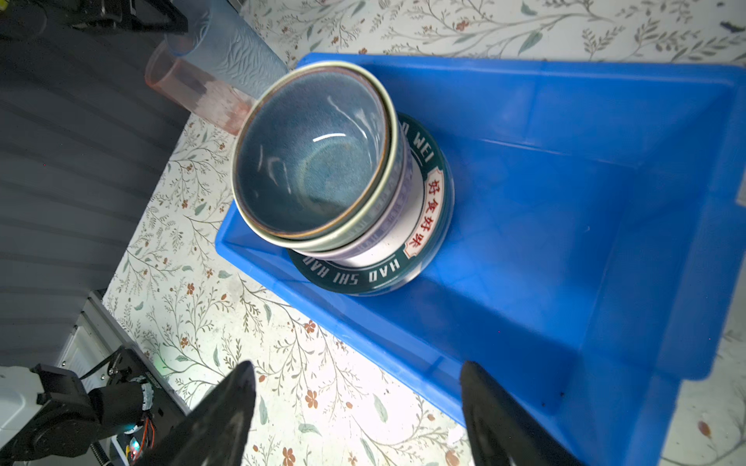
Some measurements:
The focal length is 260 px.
Which way is the plastic bin @ 564,202 from the fingertips, left or right, and how far? (Unit: metres) No need to be exact.
=> 0.19 right
What's the remaining forward stroke to the plastic bin @ 564,202? (Unit: metres) No need to be exact. Leave out the unit.
=> 0.16
